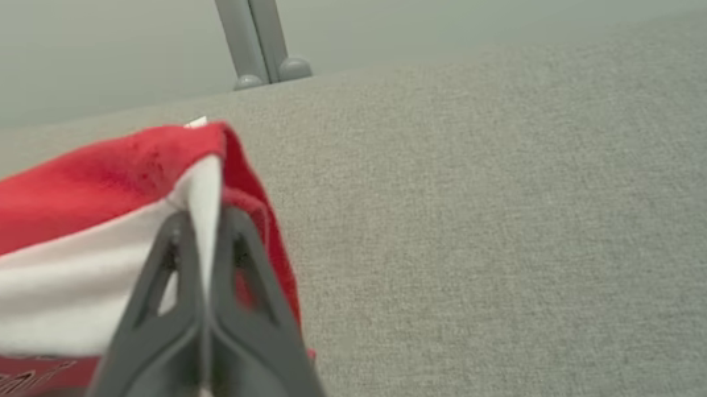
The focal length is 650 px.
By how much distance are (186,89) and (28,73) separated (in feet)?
0.691

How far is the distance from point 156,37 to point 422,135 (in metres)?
0.492

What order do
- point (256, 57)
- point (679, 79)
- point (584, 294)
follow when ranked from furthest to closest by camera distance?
point (256, 57) > point (679, 79) > point (584, 294)

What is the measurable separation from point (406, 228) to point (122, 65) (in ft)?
1.909

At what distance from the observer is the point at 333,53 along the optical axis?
788mm

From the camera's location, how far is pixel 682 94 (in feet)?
1.200

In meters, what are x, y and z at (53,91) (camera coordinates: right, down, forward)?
(-0.382, -0.139, 0.780)

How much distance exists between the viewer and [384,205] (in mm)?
320

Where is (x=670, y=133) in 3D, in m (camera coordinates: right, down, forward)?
(0.142, -0.030, 0.339)

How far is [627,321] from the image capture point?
0.830 feet

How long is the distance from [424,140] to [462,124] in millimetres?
24

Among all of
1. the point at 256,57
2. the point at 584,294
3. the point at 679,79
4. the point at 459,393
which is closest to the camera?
the point at 459,393

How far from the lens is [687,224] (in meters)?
0.287

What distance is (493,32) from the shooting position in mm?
782

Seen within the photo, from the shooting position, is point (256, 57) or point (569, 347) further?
point (256, 57)

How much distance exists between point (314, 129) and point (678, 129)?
0.176m

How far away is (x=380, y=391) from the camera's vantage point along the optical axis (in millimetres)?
238

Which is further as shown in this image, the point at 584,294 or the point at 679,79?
the point at 679,79

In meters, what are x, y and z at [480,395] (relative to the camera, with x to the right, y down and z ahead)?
(0.041, 0.065, 0.235)

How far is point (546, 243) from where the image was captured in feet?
0.943

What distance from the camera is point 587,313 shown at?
25.7 centimetres

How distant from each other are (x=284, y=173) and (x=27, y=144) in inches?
9.29
